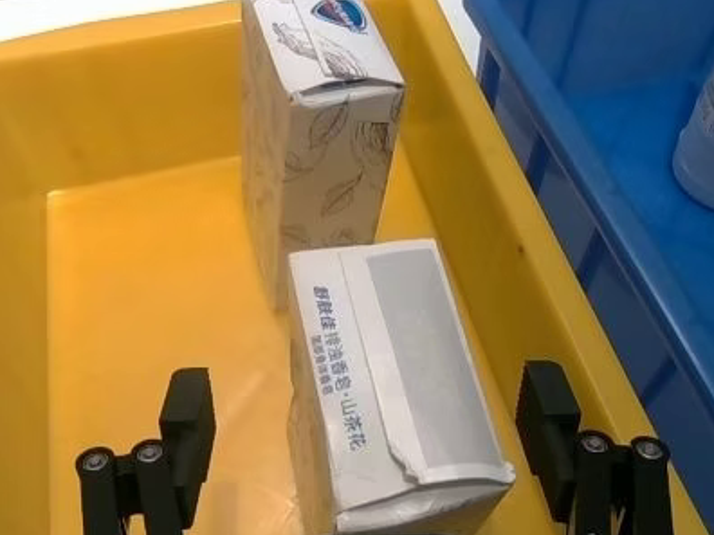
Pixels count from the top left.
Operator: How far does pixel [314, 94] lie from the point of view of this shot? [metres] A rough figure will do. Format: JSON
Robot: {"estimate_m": 0.16}
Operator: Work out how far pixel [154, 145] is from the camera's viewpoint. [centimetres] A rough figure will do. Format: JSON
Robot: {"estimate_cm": 31}
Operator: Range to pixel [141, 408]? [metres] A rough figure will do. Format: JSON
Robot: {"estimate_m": 0.26}
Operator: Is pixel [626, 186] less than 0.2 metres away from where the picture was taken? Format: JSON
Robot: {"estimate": false}
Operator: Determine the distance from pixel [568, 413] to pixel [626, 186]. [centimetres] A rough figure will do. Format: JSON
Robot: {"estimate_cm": 18}
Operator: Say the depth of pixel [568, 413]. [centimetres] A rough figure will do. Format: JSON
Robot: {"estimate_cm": 16}
